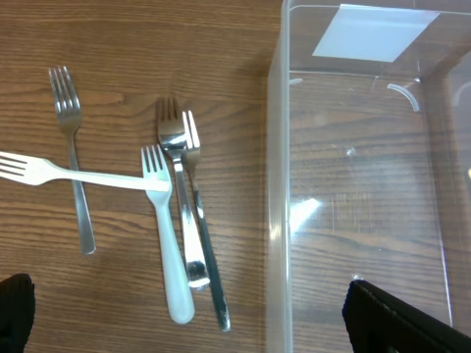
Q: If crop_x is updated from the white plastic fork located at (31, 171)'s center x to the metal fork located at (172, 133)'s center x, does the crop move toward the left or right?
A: Right.
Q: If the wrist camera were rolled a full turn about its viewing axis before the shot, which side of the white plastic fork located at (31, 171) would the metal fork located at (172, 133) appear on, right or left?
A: Right.
